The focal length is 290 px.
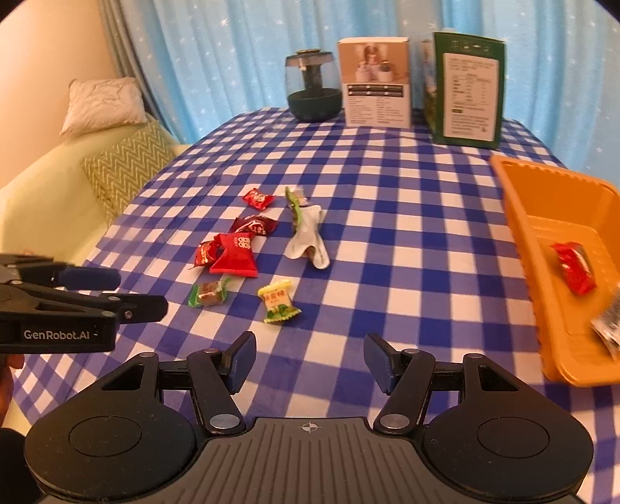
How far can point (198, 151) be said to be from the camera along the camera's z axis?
22.30 inches

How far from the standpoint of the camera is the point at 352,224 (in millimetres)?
319

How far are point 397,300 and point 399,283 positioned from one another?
1.9cm

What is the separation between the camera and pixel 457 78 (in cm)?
34.3

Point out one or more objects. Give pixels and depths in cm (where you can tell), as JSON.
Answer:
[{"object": "red packet", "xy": [574, 262]}, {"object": "orange tray", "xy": [521, 209], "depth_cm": 20.3}]

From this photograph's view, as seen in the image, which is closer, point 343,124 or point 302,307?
point 302,307

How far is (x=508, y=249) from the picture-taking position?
0.843 feet

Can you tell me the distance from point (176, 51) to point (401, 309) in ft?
4.44

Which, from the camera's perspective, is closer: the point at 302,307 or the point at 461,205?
the point at 302,307

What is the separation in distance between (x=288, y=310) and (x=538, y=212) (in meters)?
0.32

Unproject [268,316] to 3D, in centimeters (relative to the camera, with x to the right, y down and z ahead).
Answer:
(-3.4, 4.0, 24.1)

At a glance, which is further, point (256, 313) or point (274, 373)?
point (256, 313)

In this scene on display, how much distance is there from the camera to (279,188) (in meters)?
0.40

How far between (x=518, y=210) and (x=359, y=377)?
19.6 centimetres

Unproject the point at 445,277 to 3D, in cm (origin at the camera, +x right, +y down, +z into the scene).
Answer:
(12.6, 0.8, 24.8)

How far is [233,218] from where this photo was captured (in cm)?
36.3

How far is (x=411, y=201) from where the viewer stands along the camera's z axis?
13.09 inches

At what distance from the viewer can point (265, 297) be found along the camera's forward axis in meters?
0.25
